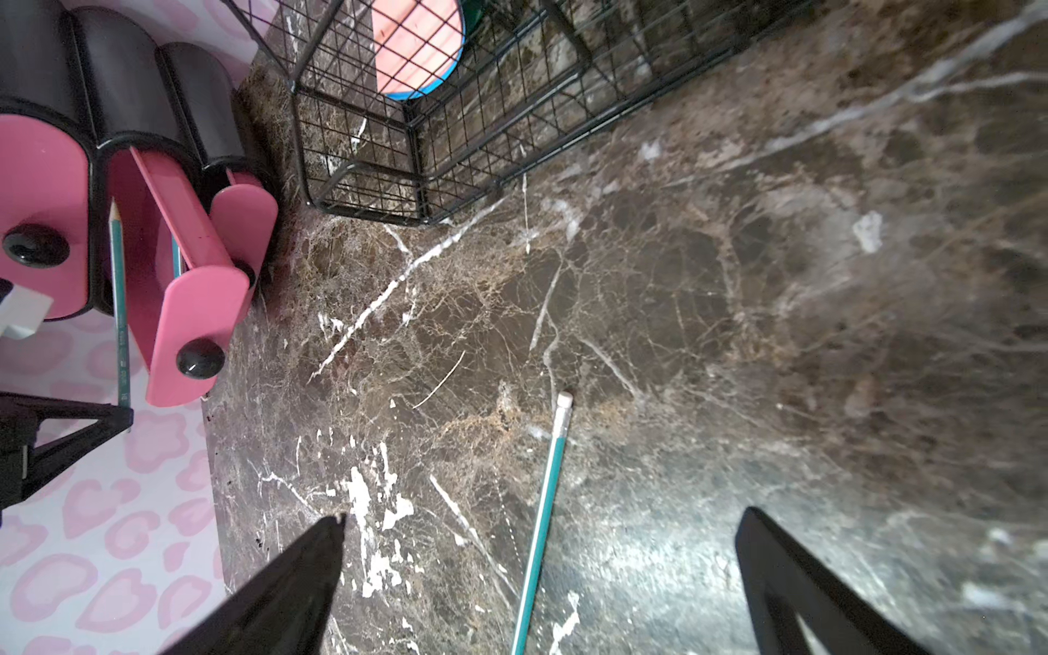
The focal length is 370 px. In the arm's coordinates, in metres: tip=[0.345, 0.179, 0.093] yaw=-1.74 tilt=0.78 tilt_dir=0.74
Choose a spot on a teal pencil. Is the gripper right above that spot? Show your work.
Teal pencil: pixel (545, 499)
Where the gripper would land: (649, 453)
Gap right in the picture ≈ -0.050 m
Gap up in the picture ≈ -0.031 m
Picture right, in the arm's axes = (cos(yaw), sin(yaw)) = (cos(-1.74), sin(-1.74)) = (-0.168, -0.986)
Picture up, in the arm's axes = (-sin(yaw), cos(yaw)) = (0.986, -0.168)
Move = gap right * picture right + gap up * picture up = -0.050 * (-0.168, -0.986) + (-0.031) * (0.986, -0.168) = (-0.022, 0.055) m
New position = tip + move = (0.345, 0.179) + (-0.022, 0.055) = (0.323, 0.234) m
Distance to move = sqrt((-0.022)^2 + 0.055^2) = 0.059 m
Lined up (within 0.02 m)? 0.059 >= 0.02, so no
